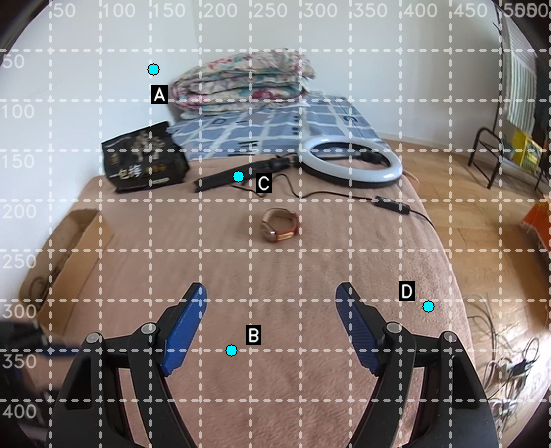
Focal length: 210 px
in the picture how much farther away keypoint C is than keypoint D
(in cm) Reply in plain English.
Keypoint C is farther from the camera than keypoint D by 22.5 cm.
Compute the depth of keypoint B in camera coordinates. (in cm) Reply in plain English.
Keypoint B is at a depth of 19.7 cm.
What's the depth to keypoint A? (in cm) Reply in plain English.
Measured from the camera, keypoint A is 73.0 cm away.
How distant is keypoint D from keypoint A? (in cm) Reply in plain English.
The estimated distance from keypoint D to keypoint A is 133.2 cm.
